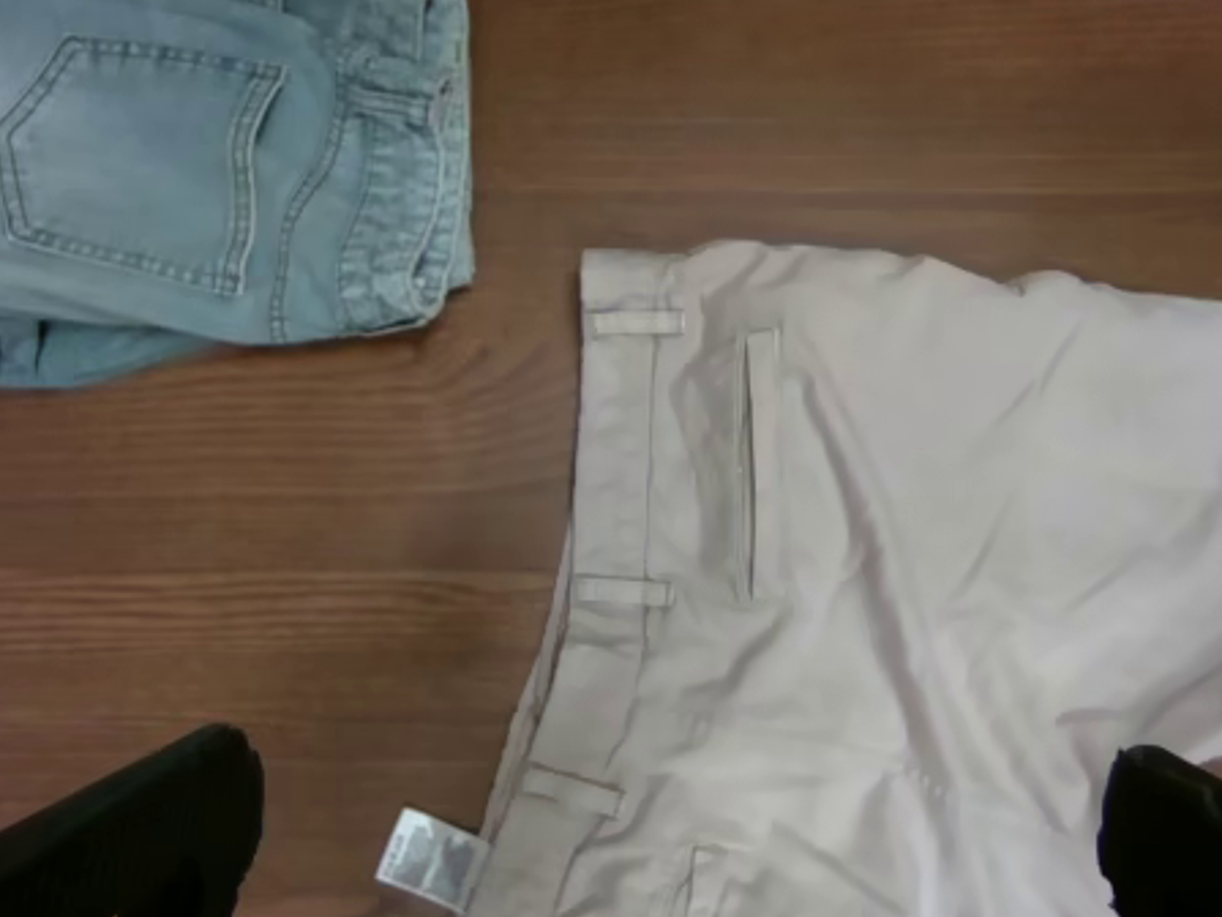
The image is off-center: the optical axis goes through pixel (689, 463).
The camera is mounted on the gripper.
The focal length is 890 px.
1. With the camera at the origin and axes x right, y down, z forward, what are the coordinates of the tag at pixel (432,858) in inches?
(-5.1, 7.9, 17.6)
